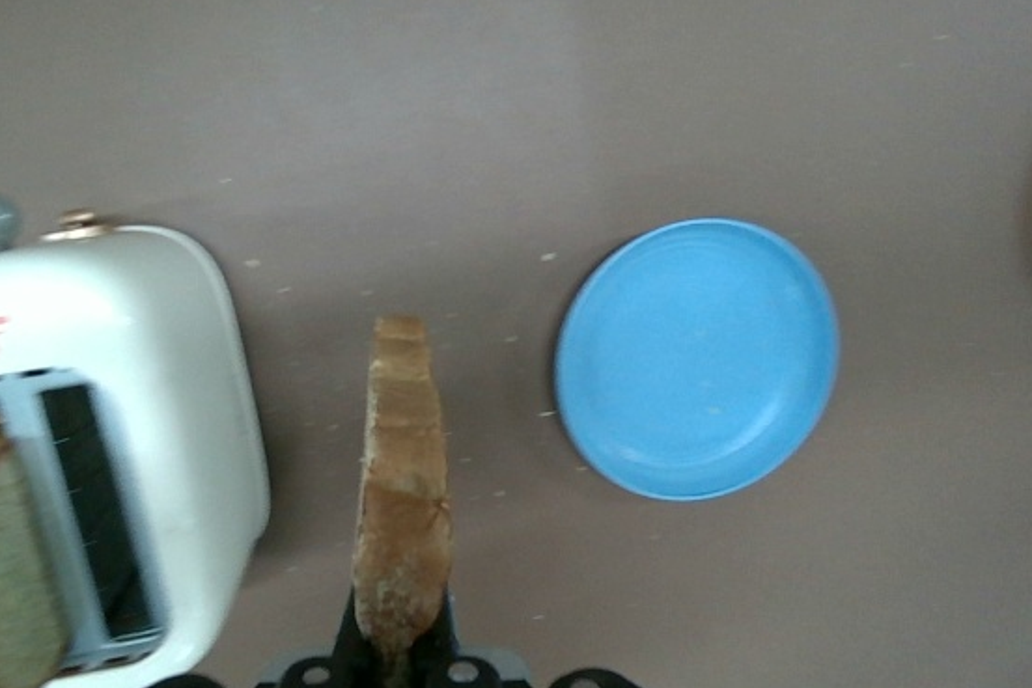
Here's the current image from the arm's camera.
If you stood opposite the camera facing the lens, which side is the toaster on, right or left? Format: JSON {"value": "right"}
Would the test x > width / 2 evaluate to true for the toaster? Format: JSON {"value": "no"}
